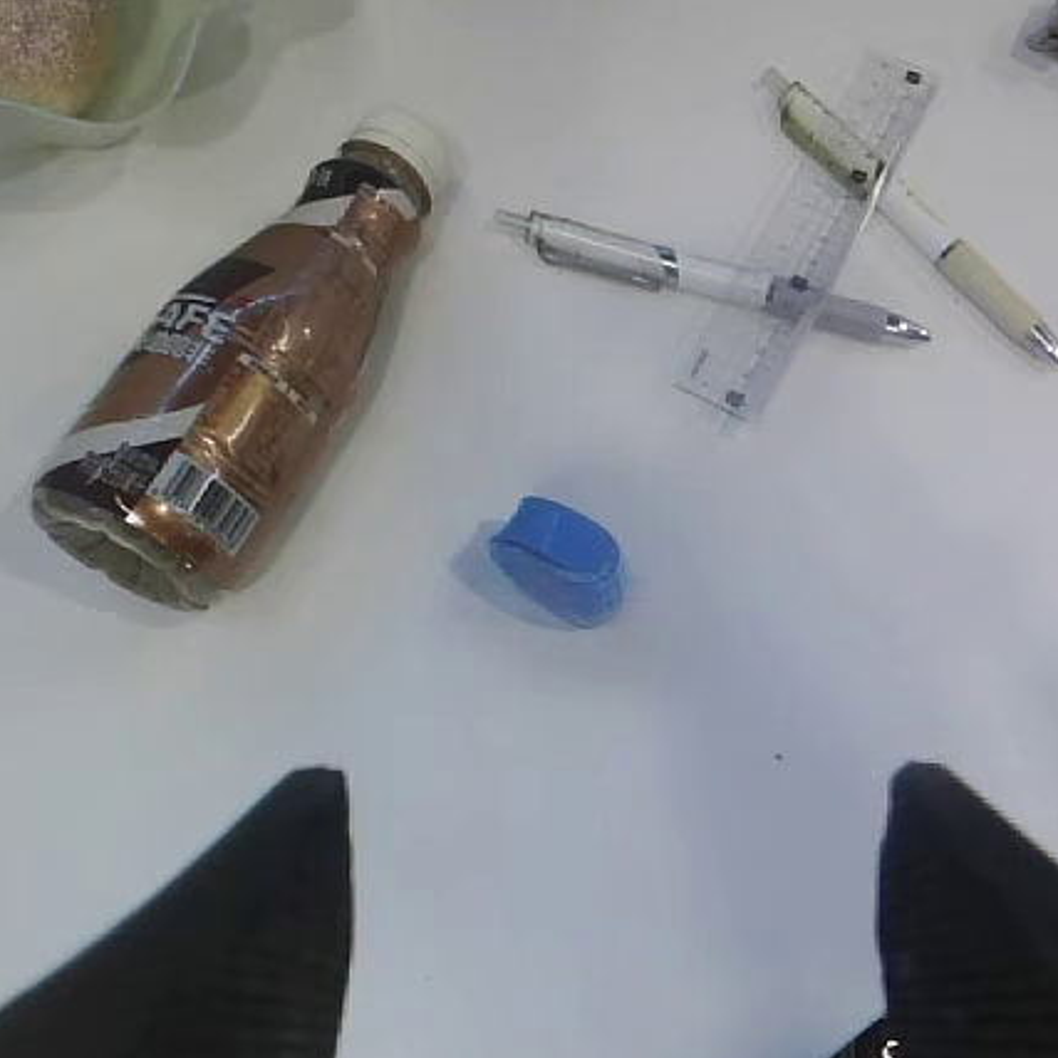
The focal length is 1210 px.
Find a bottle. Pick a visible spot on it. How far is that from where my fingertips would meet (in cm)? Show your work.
Where the fingertips would meet: pixel (616, 853), depth ≈ 12.0 cm
Bottle: pixel (172, 484), depth ≈ 30.8 cm
Ahead = object depth − fingertip depth = 30.8 − 12.0 = 18.8 cm
Right of the fingertips ≈ -10.9 cm
Down from the fingertips ≈ -4.4 cm
Straight-line distance = √(ahead² + right² + down²) = √(18.8² + (-10.9)² + (-4.4)²) = 22.2 cm
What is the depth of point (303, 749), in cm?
34.3
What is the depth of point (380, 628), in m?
0.36
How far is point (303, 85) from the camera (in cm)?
42.9
